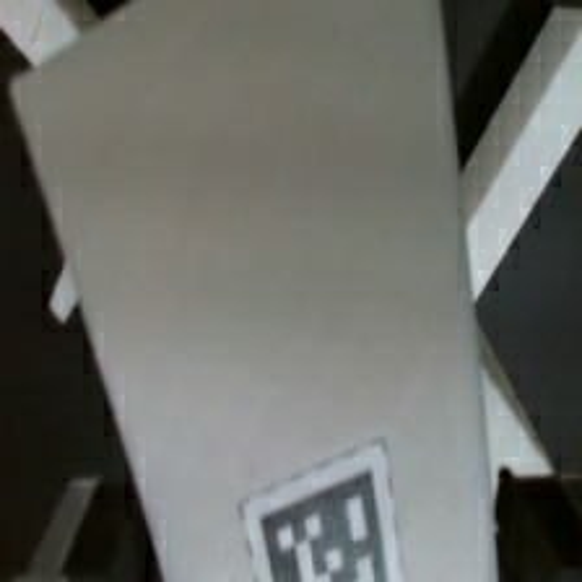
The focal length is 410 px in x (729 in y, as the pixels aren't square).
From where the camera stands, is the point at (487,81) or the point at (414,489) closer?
The point at (414,489)

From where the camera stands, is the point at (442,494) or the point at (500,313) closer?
The point at (442,494)

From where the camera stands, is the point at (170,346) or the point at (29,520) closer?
The point at (170,346)

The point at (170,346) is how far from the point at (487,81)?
~20.5 centimetres

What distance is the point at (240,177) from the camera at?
~5.8 centimetres

